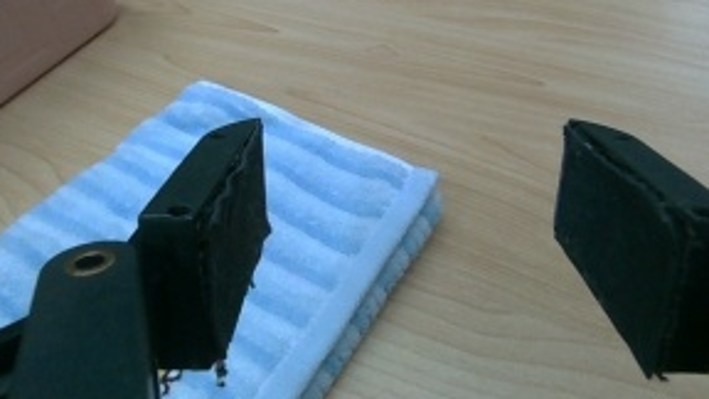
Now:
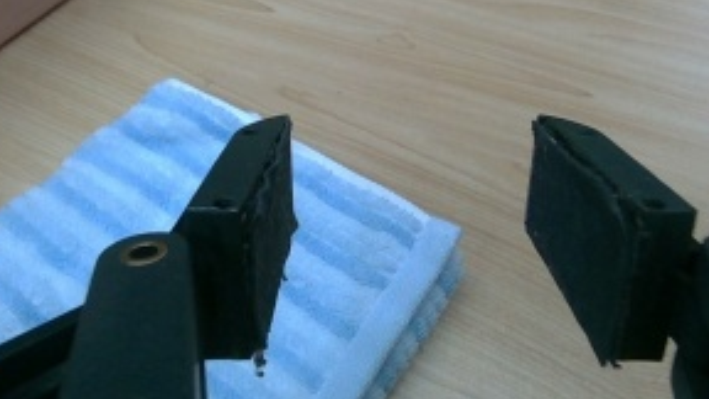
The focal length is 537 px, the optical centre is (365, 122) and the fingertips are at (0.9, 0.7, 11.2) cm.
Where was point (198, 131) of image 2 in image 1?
[226, 117]
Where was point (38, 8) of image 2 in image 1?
[83, 36]
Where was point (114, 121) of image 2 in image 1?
[157, 114]
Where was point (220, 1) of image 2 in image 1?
[233, 25]
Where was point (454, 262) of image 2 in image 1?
[434, 199]
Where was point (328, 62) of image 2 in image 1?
[326, 68]
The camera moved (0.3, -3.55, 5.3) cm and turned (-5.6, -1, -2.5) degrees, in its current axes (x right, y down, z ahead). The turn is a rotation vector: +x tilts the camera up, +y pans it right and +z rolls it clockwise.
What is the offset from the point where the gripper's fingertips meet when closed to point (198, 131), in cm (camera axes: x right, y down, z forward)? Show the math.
Match in image 1: (226, 117)
Lens distortion: small
Without the rotation = (226, 117) rotated by (5.6, 1, 2.5) degrees = (237, 59)
Disparity in y = 59 - 131 = -72 px
Pixels from centre = 59 - 122 = -63 px
Depth = (focal length × move down - pixels from centre × move ahead) / disparity = (537 × (-3.55) - (-63) × 5.3) / (-72) = (-1906.35 - (-333.9)) / (-72) = -1572.45 / (-72) = 21.8 cm
Right of the camera = (x - centre x) × depth / focal length = (198 - 365) × 21.8 / 537 = -6.8 cm
Down from the camera = (y - centre y) × depth / focal length = (131 - 122) × 21.8 / 537 = 0.4 cm
Offset = (right, down, depth) - fingertips = (-6.8, 0.4, 21.8) - (0.9, 0.7, 11.2) = (-7.7, -0.3, 10.6) cm
Between the fingers? no
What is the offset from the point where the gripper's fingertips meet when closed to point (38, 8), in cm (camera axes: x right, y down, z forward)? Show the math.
Match in image 1: (83, 36)
Lens distortion: small
Without the rotation = (83, 36) rotated by (5.6, 1, 2.5) degrees = (94, -30)
Disparity in x = 94 - 38 = 56 px
Pixels from centre = 94 - 365 = -271 px
Depth = (focal length × move right - pixels from centre × move ahead) / disparity = (537 × 0.3 - (-271) × 5.3) / 56 = (161.1 - (-1436.3)) / 56 = 1597.4 / 56 = 28.5 cm
Right of the camera ≈ -17.5 cm
Down from the camera ≈ -6.1 cm
Offset = (right, down, depth) - fingertips = (-17.5, -6.1, 28.5) - (0.9, 0.7, 11.2) = (-18.4, -6.8, 17.3) cm
Between the fingers? no
